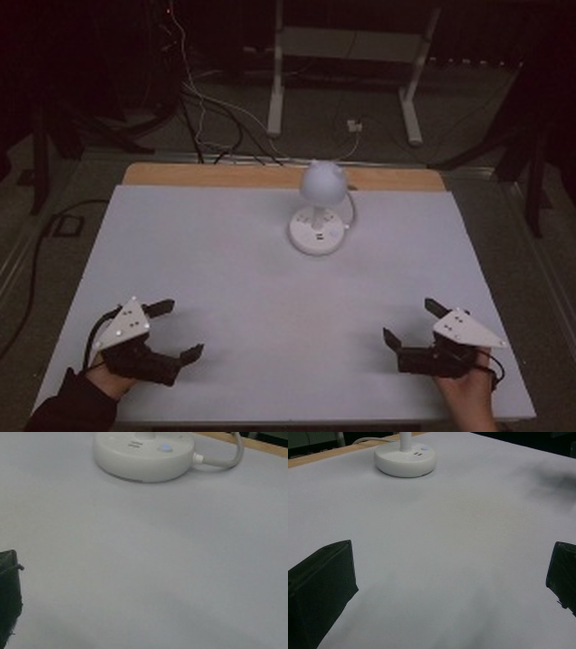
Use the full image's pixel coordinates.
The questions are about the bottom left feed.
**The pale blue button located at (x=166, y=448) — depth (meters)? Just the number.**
0.298

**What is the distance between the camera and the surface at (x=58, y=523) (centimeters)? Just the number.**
23.6

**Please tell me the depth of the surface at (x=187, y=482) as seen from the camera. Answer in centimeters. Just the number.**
30.9

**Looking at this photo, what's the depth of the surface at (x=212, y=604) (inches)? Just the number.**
7.3

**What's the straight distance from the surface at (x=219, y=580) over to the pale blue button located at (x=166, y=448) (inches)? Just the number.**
6.3

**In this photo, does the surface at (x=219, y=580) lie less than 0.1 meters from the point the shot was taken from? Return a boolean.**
False

